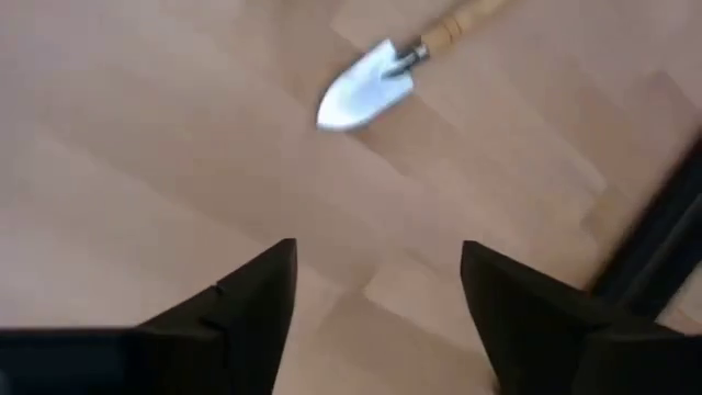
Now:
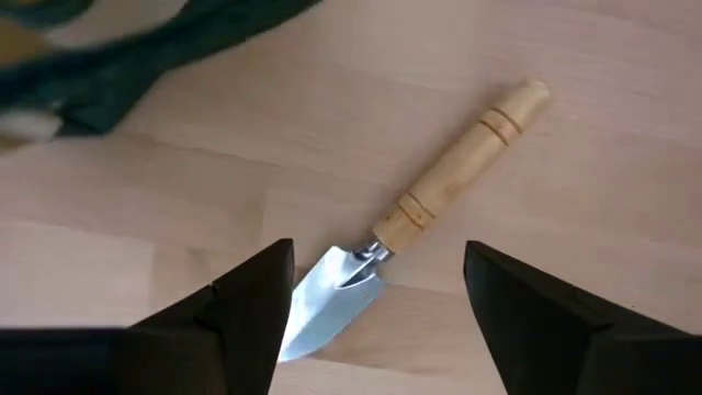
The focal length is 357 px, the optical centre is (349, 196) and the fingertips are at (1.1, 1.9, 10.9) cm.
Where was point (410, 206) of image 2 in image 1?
[450, 23]
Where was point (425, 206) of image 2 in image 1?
[458, 24]
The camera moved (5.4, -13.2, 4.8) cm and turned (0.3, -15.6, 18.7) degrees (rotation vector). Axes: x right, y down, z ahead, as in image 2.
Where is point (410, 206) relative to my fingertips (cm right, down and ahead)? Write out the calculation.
Same point in image 1: (450, 23)
Lens distortion: small
Corrected for the turn = (450, 23) rotated by (-0.3, 15.6, -18.7) degrees = (494, -34)
Parallax in y = -34 - 206 = -240 px
Pixels from centre = -34 - 196 = -230 px
Depth = (focal length * move down - pixels from centre * move ahead) / parallax = (357 * (-13.2) - (-230) * 4.8) / (-240) = (-4712.4 - (-1104)) / (-240) = -3608.4 / (-240) = 15.0 cm
Right of the camera = (x - centre x) * depth / focal length = (410 - 349) * 15.0 / 357 = 2.6 cm
Down from the camera = (y - centre y) * depth / focal length = (206 - 196) * 15.0 / 357 = 0.4 cm
From the fingertips = (right, down, depth) - fingertips = (2.6, 0.4, 15.0) - (1.1, 1.9, 10.9) = (1.5, -1.5, 4.1) cm
If I closed now, would that point be between the fingertips? no
